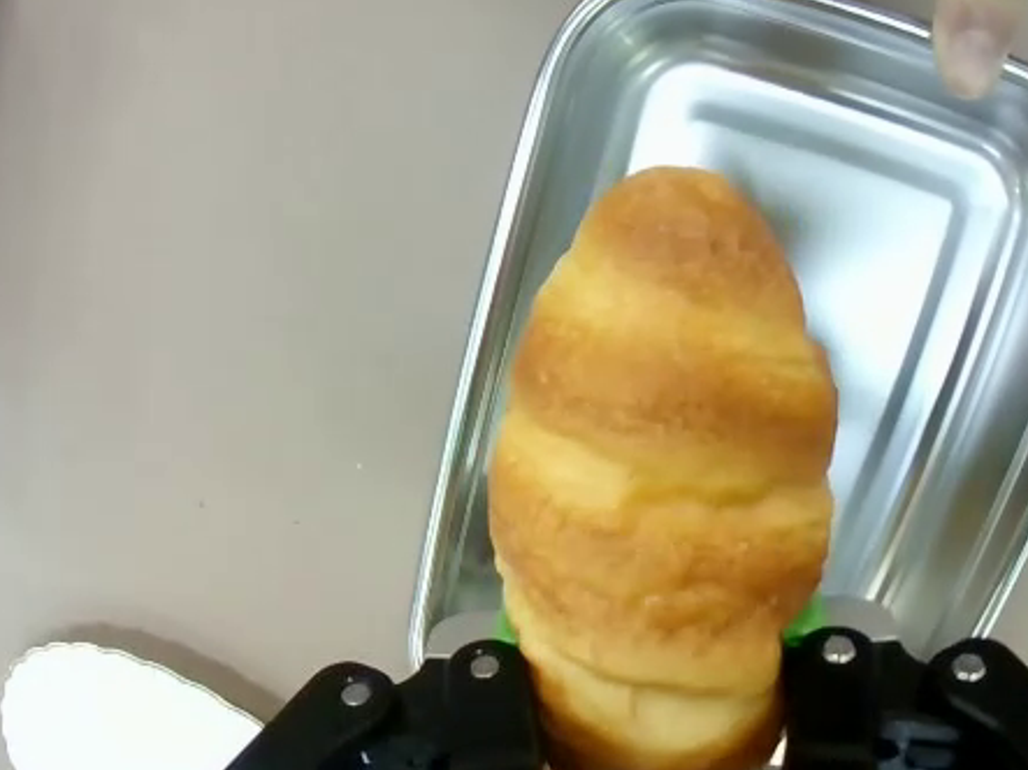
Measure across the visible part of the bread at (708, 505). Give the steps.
Actual size: about 4.6 cm
Endpoints: (488, 505), (834, 505)
Size in pixels = 834 - 488 = 346 px
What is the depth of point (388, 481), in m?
0.24
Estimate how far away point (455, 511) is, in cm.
18.4
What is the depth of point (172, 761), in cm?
27.0
